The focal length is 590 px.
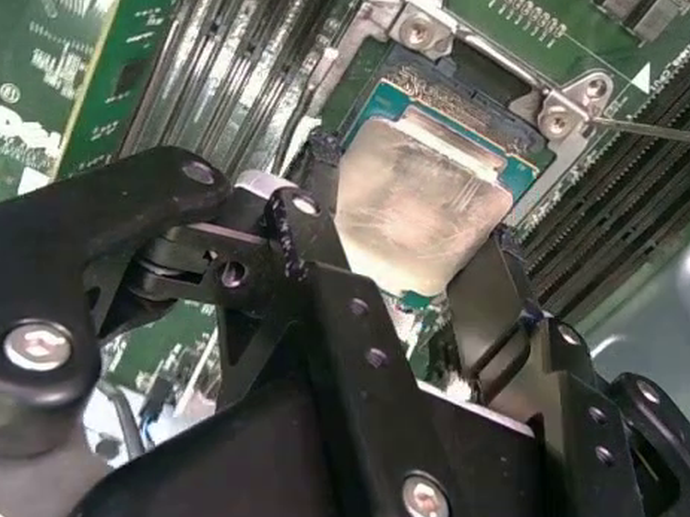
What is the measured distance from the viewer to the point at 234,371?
0.103 meters

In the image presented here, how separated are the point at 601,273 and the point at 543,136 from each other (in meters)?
0.057

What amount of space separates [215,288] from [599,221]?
12.6 centimetres

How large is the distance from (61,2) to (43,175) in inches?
2.14

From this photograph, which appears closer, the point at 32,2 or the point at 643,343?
the point at 32,2

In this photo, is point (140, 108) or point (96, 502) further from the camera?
point (140, 108)

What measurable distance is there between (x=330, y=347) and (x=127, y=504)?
0.102 ft

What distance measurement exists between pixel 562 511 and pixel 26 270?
0.071 meters

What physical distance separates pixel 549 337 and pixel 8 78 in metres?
0.157

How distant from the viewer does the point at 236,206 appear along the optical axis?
11.2 cm

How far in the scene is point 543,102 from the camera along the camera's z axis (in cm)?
15.7

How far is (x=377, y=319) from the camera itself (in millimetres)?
87

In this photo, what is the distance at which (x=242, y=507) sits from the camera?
0.196 feet

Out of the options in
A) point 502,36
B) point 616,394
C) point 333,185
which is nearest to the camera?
point 616,394

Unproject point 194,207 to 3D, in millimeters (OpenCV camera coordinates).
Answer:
(-25, -8, 98)

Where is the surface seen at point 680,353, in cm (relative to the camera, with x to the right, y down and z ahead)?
(10.2, 2.9, 17.5)

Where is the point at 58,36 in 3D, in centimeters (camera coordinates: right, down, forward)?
(-7.6, -5.9, 15.8)

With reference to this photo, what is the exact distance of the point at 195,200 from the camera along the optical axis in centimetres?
9.9

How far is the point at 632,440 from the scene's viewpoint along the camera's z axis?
0.103 metres

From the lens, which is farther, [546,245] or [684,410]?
[546,245]

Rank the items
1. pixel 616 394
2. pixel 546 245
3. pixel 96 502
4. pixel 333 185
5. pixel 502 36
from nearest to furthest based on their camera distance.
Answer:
pixel 96 502
pixel 616 394
pixel 333 185
pixel 502 36
pixel 546 245

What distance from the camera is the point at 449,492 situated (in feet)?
0.213

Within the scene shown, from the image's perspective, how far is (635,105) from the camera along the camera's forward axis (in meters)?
0.160
